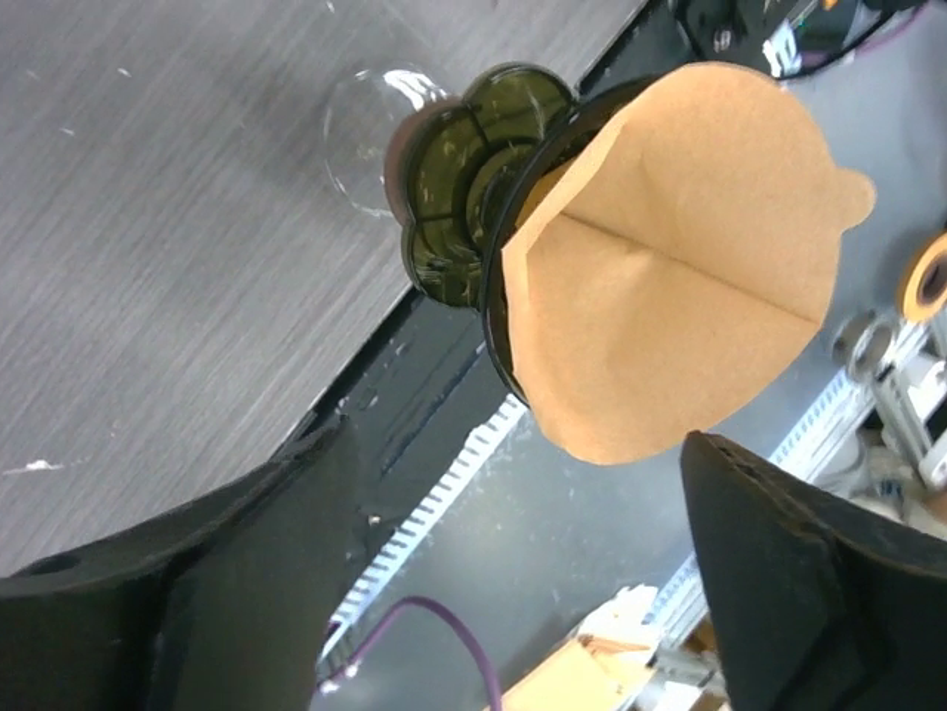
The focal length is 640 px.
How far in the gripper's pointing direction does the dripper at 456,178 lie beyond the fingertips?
0.104 m.

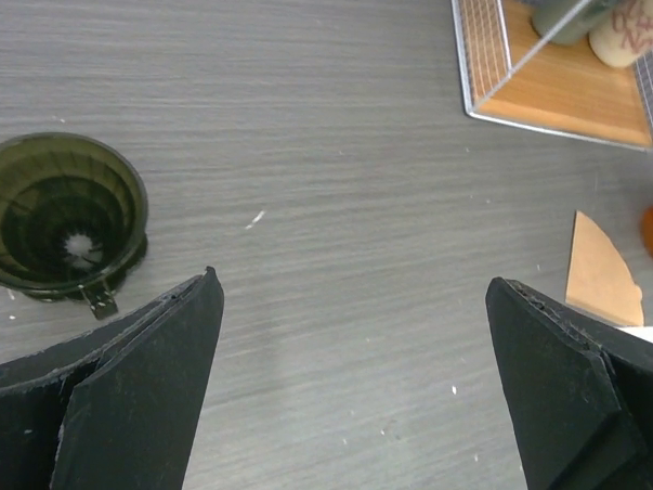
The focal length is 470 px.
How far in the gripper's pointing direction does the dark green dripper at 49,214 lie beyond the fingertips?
0.144 m.

